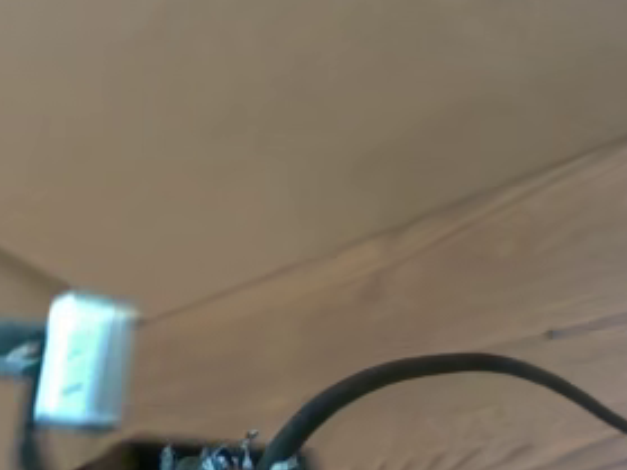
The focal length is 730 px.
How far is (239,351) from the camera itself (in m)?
0.909

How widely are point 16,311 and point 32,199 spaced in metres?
0.252

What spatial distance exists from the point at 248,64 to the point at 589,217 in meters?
0.327

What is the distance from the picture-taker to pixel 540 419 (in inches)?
23.77

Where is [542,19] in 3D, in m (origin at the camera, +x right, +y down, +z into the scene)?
(0.173, -0.165, 0.567)

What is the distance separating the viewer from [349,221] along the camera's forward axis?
2.678ft

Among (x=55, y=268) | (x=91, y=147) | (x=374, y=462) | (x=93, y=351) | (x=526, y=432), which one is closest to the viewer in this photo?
(x=93, y=351)

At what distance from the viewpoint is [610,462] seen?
0.553m

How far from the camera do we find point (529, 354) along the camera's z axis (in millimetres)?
637

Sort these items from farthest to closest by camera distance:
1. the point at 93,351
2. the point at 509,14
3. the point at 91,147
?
the point at 91,147
the point at 509,14
the point at 93,351

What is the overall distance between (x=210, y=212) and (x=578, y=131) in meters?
0.395

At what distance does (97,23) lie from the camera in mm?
603

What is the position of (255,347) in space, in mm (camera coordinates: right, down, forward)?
(-73, 137, 892)

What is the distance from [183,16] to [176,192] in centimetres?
25.2

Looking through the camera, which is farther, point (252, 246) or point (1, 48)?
point (252, 246)

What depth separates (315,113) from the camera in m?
0.676

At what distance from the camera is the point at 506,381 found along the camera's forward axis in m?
0.640

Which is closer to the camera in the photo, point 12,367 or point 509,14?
point 12,367

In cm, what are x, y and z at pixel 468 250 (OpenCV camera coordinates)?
(15.1, 1.5, 73.2)

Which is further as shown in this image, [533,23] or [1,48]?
[1,48]

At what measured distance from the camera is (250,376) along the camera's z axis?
2.863 ft

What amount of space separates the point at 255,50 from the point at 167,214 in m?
0.288

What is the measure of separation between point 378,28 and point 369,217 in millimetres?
262
